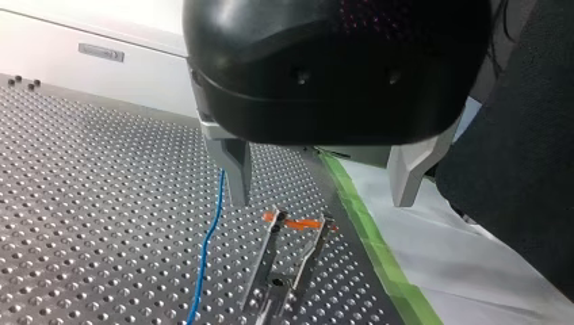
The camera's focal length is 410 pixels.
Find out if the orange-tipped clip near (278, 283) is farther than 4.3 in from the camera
Yes
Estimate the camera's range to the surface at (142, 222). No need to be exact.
About 18 in
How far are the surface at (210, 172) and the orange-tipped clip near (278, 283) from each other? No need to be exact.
About 16 in
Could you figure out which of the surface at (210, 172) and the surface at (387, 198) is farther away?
The surface at (387, 198)
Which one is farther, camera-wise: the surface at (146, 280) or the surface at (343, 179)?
The surface at (343, 179)
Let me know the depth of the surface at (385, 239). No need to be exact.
About 23 in
